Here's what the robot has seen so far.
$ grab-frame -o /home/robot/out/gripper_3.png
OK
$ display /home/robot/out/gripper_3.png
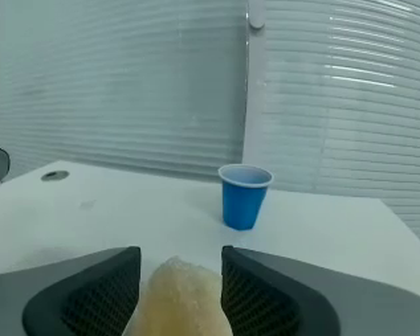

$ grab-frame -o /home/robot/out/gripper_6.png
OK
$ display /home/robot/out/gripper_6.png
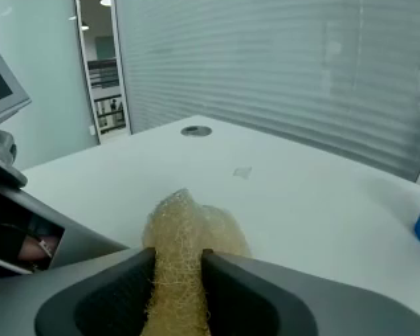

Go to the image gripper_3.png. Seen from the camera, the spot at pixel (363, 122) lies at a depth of 0.379 m.
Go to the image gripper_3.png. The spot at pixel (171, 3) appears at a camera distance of 0.351 m.
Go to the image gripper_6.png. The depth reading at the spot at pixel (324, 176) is 0.270 m.
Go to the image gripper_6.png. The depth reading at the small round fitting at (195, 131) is 0.418 m.
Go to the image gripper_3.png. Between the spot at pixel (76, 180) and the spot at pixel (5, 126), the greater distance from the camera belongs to the spot at pixel (5, 126).
